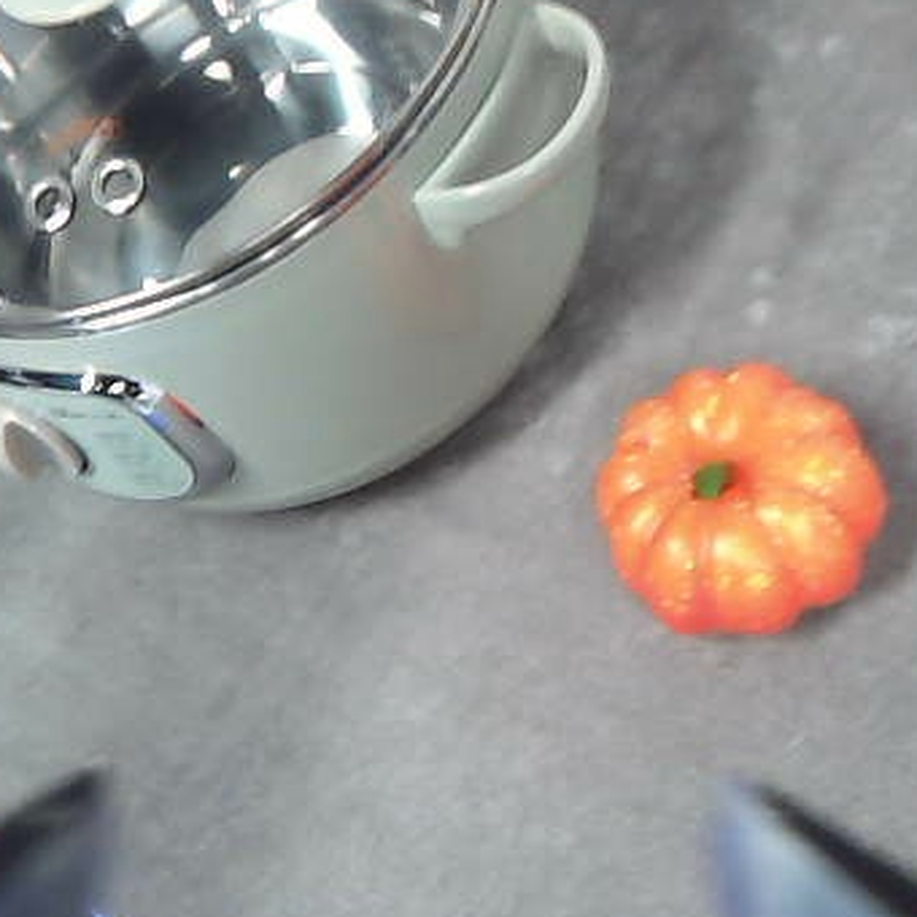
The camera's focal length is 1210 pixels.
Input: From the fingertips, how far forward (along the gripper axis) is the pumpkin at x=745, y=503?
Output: 21.2 cm
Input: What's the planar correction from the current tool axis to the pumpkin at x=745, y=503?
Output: 9.4 cm right, 3.6 cm down
